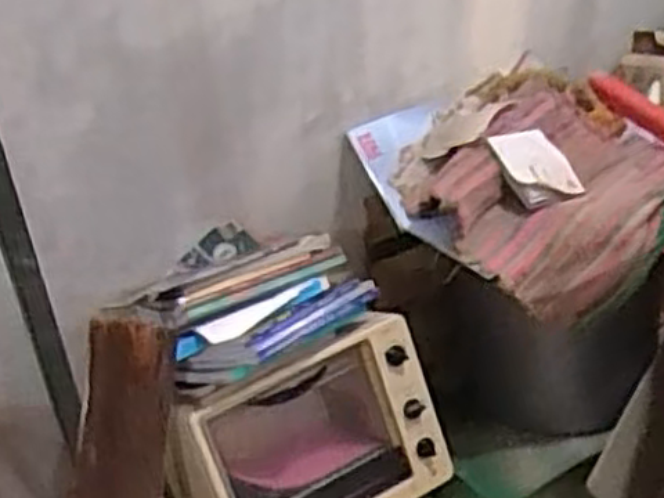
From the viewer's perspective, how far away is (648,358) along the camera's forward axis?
1752 mm

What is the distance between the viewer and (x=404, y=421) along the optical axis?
1615 mm

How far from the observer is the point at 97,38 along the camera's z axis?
1.375 metres

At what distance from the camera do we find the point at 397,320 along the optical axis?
5.272 feet

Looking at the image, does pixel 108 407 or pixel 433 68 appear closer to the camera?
pixel 108 407

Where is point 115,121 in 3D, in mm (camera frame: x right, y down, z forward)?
(-312, -183, 1427)

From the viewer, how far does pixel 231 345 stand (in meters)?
1.436

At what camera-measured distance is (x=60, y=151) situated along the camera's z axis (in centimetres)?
138.5

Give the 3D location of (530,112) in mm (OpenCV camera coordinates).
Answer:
(344, -235, 1719)

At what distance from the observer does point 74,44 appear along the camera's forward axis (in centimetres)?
136.7

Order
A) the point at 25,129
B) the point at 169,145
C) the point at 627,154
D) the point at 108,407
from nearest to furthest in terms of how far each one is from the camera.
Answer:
the point at 108,407 < the point at 25,129 < the point at 169,145 < the point at 627,154

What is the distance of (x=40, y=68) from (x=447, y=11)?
67.4cm

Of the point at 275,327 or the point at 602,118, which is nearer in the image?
the point at 275,327

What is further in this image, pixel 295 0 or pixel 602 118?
pixel 602 118

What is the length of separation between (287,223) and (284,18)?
0.338 m

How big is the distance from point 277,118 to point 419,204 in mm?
275

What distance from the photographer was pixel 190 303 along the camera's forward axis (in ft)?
4.747

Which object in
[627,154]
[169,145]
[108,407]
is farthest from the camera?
[627,154]

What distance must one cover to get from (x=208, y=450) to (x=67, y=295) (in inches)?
12.35

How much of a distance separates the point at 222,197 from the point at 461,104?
49.5 cm

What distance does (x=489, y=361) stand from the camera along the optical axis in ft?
5.893

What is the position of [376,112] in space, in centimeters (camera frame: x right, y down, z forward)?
(7.8, -23.3, 170.9)

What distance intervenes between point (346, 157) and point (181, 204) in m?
0.315
